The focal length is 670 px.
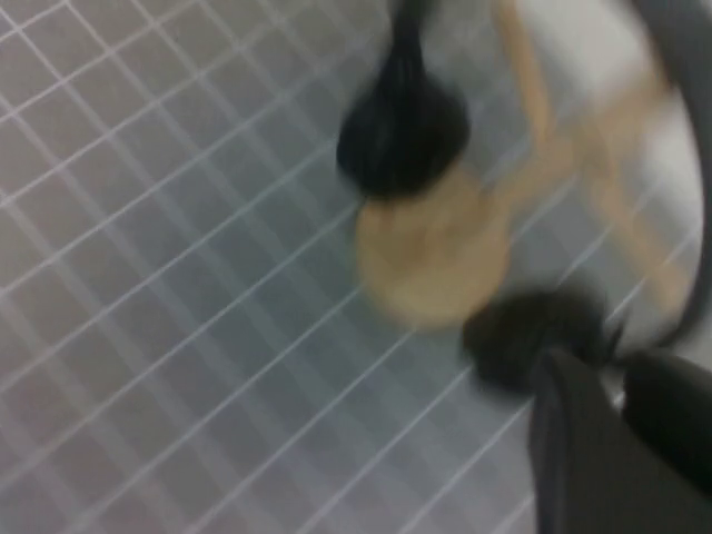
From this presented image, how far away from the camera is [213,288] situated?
1.426ft

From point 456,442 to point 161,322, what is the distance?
20.5cm

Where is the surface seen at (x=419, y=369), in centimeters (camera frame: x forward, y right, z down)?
(44.9, 4.9, 6.4)

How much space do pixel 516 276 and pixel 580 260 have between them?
5.1 centimetres

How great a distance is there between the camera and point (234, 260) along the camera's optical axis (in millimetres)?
443

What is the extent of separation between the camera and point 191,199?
1.474ft

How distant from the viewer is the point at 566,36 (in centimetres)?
55.1

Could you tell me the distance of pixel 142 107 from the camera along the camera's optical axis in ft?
1.510

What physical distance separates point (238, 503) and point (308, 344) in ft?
0.346

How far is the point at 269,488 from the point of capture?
0.410 m

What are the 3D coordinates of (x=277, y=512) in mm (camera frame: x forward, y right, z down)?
(407, -42, 144)

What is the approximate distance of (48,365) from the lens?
0.402 m

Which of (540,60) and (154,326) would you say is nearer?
(154,326)

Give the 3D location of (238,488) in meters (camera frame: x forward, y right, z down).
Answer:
(0.406, -0.065, 0.129)

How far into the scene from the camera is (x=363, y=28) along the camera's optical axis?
51.6 centimetres

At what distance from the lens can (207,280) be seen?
0.435 meters

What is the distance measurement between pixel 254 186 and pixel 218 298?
0.274 ft

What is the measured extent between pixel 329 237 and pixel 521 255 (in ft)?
0.456

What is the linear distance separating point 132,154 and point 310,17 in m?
0.172

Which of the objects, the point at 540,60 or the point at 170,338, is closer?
the point at 170,338
